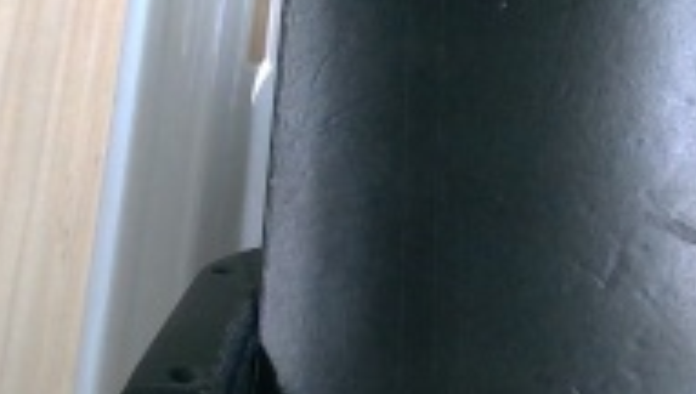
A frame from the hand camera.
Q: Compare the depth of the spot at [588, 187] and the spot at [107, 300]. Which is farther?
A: the spot at [107, 300]
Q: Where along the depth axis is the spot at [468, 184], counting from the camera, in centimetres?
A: 8.9 cm
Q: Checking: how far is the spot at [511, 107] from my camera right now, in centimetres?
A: 9.2 cm
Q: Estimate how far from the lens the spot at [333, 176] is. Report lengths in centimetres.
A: 9.2 cm
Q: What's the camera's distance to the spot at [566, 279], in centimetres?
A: 8.4 cm
